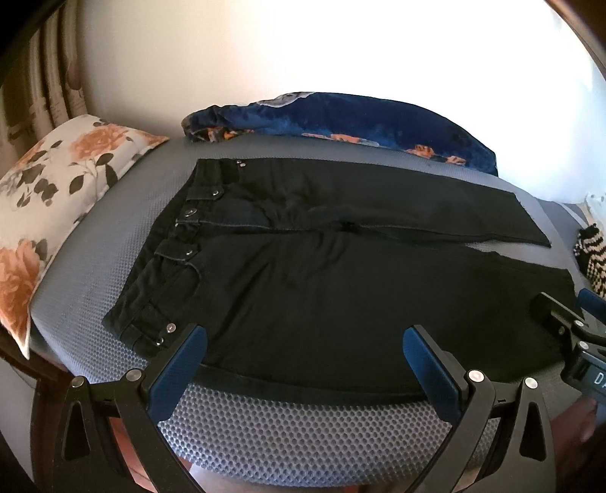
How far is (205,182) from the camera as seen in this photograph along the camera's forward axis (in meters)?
0.418

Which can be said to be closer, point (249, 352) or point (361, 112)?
point (249, 352)

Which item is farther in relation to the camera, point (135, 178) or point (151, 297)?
point (135, 178)

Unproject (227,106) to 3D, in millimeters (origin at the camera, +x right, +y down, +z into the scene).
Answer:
(-206, -411, 519)

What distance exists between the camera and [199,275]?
28.2cm

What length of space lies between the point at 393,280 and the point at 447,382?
23.2cm

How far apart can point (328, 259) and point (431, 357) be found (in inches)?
8.76

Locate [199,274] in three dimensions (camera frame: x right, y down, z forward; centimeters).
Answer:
(-13.4, 2.2, 28.2)

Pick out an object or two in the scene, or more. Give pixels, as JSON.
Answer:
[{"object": "grey mesh-covered bed", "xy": [303, 432]}, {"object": "floral pillow", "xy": [49, 212]}]

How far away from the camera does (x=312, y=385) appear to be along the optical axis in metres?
0.207

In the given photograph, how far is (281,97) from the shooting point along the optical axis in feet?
1.706

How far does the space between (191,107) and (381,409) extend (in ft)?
2.833

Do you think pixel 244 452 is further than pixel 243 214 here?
No

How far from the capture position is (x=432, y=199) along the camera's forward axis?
405mm

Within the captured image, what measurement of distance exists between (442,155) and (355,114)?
0.255m

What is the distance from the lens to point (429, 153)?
49.8cm

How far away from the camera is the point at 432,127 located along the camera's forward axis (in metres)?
0.464

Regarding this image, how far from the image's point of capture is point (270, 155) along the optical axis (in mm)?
485
